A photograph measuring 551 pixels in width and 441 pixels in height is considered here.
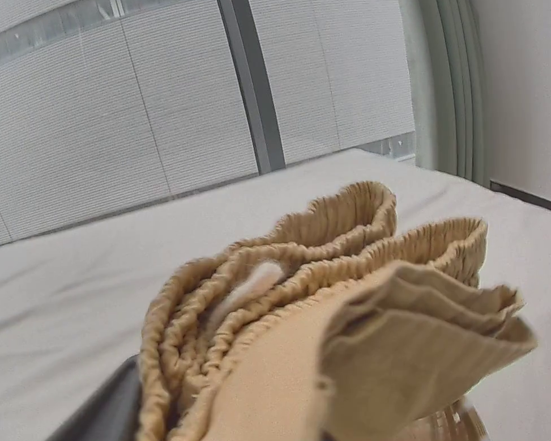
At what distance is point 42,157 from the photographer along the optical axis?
907 mm

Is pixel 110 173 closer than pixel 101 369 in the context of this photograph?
No

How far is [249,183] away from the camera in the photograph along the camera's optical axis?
1063 mm

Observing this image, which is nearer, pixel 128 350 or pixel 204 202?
pixel 128 350

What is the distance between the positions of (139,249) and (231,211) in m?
0.28

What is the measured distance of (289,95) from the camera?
110.8 centimetres

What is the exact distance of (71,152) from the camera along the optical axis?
3.114 ft

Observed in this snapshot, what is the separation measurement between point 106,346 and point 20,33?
123.2 cm

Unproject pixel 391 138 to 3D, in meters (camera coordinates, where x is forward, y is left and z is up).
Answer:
(1.313, -0.532, 0.357)

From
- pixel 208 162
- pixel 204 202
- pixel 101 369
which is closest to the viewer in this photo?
pixel 101 369

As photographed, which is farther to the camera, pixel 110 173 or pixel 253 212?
pixel 110 173

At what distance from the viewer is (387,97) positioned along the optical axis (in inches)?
48.62

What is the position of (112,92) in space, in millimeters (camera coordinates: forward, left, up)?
(951, 606, 504)

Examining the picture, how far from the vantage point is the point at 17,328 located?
41.0 cm

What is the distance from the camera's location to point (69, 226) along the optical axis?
101.9cm

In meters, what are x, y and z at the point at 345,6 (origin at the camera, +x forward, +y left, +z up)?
(1.053, -0.333, 0.847)

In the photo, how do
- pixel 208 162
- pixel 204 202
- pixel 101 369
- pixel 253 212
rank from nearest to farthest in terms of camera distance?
pixel 101 369
pixel 253 212
pixel 204 202
pixel 208 162

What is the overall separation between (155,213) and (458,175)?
1.36m

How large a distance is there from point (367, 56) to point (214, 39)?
0.64 metres

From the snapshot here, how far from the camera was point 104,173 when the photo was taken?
1.02 meters

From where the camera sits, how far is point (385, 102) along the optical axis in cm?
124.0

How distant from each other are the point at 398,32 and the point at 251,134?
0.81m

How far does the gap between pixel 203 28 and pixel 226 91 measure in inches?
10.80
